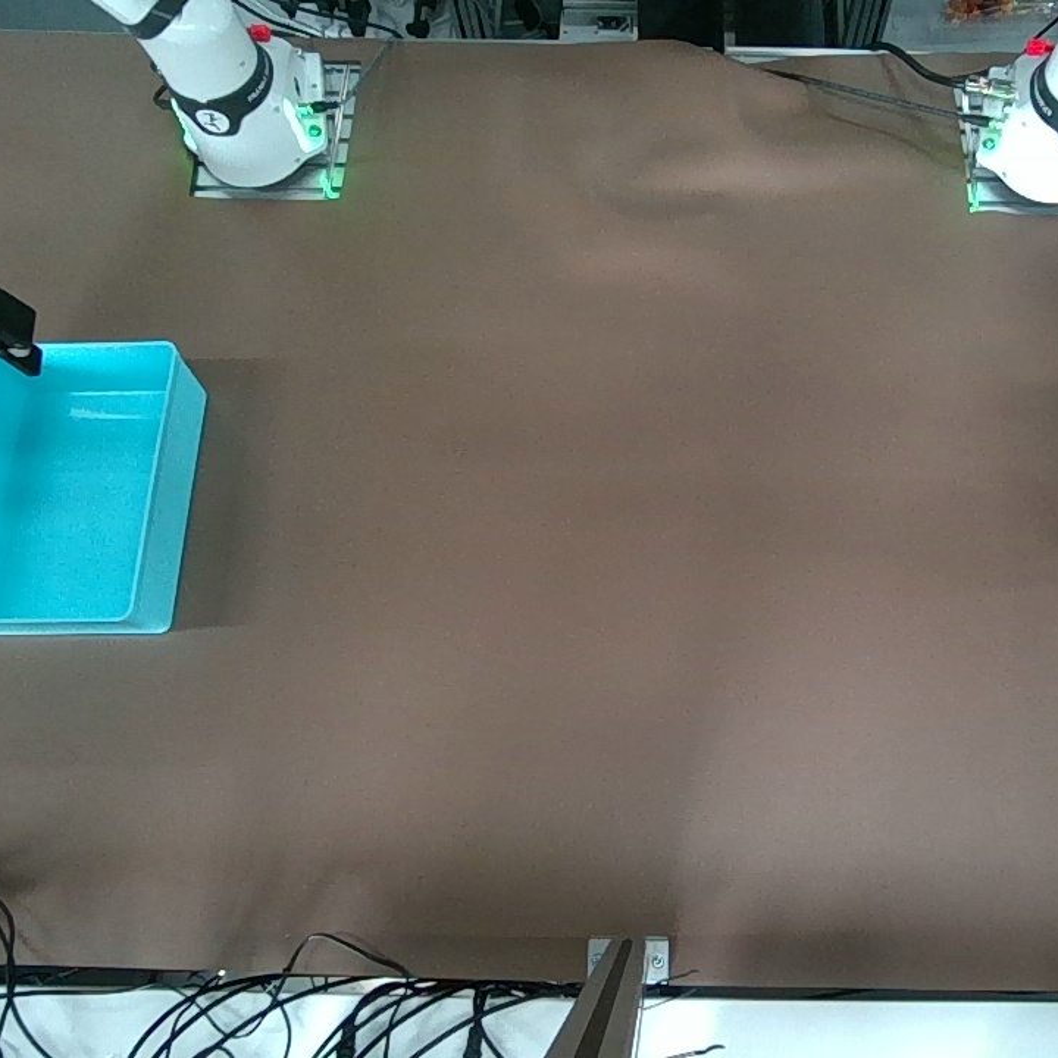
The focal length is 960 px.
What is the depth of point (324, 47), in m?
1.321
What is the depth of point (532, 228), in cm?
123.1
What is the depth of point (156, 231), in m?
1.231
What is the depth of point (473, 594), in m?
1.078
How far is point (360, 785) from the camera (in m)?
1.011
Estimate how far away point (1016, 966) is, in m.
0.954
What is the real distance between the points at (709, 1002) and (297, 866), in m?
0.440
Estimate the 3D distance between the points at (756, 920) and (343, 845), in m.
0.432
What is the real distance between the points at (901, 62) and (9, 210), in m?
1.203
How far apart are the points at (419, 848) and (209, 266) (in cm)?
76.9
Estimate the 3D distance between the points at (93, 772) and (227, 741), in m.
0.141
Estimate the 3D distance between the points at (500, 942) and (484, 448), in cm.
54.2
